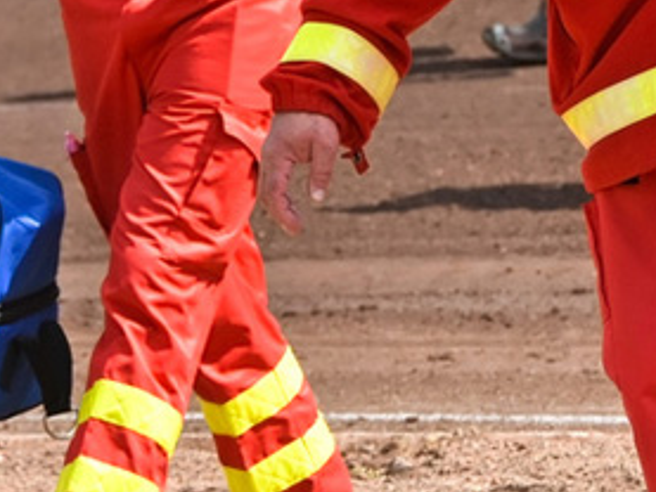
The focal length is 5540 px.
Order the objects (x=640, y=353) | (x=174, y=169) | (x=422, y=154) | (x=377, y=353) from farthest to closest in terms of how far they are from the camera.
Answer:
1. (x=422, y=154)
2. (x=377, y=353)
3. (x=174, y=169)
4. (x=640, y=353)

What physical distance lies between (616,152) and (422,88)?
17320 millimetres

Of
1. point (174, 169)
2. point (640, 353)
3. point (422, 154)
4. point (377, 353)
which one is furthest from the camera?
point (422, 154)

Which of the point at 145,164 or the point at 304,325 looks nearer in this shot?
the point at 145,164

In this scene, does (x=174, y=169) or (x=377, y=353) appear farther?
(x=377, y=353)

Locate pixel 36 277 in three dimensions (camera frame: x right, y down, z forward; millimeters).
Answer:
(-535, 59, 10195)

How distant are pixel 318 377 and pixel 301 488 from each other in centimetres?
587

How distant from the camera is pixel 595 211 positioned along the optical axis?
881cm

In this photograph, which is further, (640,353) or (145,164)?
(145,164)

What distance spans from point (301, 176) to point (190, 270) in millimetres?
11951

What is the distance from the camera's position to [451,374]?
647 inches

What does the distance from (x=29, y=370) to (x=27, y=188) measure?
35 cm

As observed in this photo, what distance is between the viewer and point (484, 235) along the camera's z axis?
20089 millimetres

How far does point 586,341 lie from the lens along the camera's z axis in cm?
1689

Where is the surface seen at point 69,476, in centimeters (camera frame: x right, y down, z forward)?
(-45, 41, 974)

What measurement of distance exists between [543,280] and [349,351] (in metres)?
1.55

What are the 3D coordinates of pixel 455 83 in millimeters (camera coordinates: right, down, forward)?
(597, -757, 25854)

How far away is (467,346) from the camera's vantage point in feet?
56.1

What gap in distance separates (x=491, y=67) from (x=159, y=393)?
55.1 ft

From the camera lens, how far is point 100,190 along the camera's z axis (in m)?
10.6

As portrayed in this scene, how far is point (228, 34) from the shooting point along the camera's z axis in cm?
1014

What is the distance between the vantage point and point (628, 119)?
27.5ft

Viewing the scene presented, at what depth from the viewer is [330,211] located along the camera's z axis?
21.2 metres
